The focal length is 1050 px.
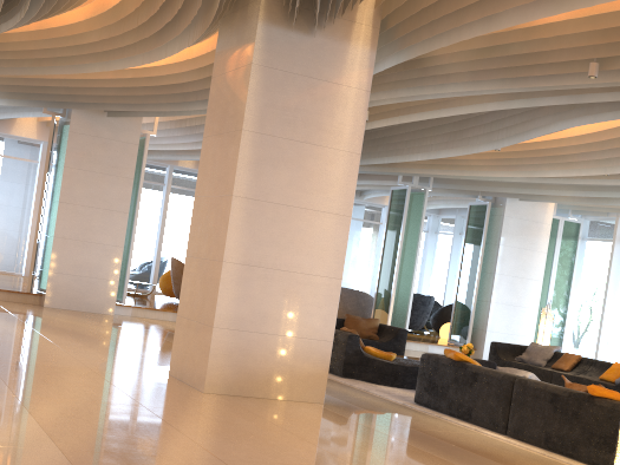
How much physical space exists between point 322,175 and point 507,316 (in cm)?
1306

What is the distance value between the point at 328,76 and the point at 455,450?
3.90 m

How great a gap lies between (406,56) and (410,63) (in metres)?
1.64

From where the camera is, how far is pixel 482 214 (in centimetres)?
2278

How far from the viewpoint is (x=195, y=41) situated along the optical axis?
38.4ft

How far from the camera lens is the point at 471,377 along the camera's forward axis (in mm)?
10368

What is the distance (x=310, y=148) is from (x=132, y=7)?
304 centimetres

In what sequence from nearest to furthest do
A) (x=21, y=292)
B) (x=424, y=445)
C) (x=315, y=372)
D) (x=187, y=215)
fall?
(x=424, y=445) < (x=315, y=372) < (x=21, y=292) < (x=187, y=215)

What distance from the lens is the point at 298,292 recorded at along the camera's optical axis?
33.4ft

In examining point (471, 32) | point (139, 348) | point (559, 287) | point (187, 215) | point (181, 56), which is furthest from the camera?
point (187, 215)

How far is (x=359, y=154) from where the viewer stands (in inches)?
410

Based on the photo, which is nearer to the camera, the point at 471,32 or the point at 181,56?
the point at 471,32

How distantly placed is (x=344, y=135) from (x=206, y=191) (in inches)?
60.3

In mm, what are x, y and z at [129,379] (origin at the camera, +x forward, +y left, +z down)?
(10060, 1729, 1412)

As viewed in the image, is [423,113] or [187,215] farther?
[187,215]

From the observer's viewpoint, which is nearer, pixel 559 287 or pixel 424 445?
pixel 424 445

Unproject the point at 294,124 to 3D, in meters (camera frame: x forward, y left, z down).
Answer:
(10.13, 0.14, -1.03)

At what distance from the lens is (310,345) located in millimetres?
10237

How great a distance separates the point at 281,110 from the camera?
33.1 ft

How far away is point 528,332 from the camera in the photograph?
22.6 meters

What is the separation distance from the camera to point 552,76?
10622mm

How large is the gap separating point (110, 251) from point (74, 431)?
40.8 ft

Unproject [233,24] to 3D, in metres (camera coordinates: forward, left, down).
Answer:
(10.69, 0.76, -2.08)
